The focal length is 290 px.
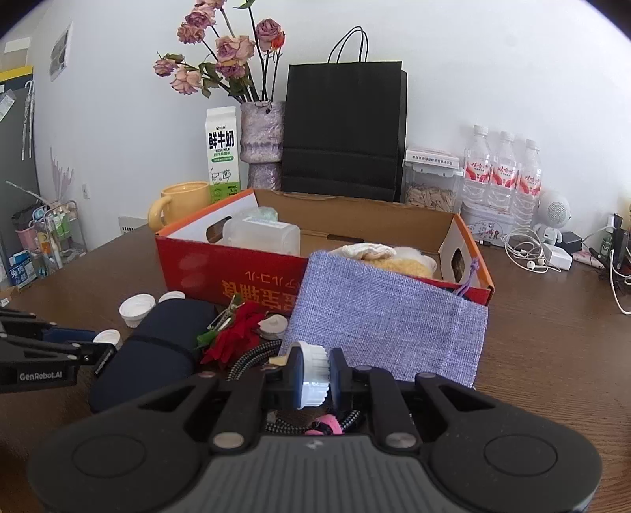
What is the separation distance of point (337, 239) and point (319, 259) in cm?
24.0

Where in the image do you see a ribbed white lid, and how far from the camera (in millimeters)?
(314, 375), 113 millimeters

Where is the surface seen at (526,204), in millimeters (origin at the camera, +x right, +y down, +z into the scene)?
(448, -172, 492)

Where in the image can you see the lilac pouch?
[388,327]

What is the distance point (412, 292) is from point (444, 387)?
0.454 feet

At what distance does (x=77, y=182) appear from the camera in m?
1.227

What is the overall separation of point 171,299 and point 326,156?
17.81 inches

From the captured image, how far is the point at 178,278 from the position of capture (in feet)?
0.975

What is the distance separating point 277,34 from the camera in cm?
41.1

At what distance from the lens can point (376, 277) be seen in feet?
0.712

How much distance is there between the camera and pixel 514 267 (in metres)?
0.408

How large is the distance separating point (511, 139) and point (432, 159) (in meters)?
0.227

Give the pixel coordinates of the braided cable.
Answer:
(252,357)

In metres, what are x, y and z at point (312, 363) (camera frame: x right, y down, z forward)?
(-0.002, 0.032, 0.118)

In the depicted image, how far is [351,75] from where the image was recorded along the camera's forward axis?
47.6cm

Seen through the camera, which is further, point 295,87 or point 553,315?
point 295,87

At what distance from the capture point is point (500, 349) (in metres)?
0.244

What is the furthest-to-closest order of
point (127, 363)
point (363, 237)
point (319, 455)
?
point (363, 237)
point (127, 363)
point (319, 455)

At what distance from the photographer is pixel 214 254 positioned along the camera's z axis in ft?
0.859

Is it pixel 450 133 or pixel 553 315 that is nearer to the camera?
pixel 553 315
